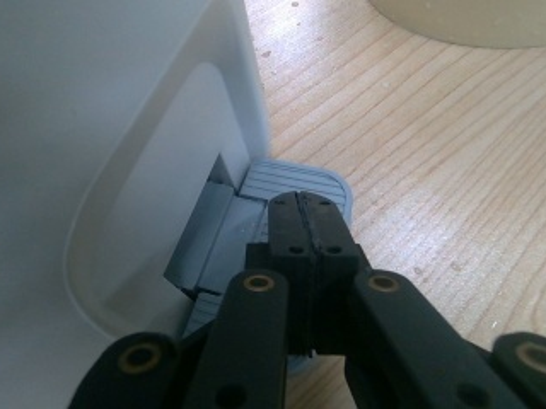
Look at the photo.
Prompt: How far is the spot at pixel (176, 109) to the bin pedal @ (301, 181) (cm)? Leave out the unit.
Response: 5.3

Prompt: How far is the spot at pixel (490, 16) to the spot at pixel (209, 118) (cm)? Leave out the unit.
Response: 12.6

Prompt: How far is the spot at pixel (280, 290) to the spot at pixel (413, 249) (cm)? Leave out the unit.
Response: 7.0

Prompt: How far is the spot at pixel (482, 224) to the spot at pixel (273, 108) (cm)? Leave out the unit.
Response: 9.3

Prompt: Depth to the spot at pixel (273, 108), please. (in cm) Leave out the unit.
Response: 16.3

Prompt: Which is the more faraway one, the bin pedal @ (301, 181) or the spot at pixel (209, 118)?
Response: bin pedal @ (301, 181)

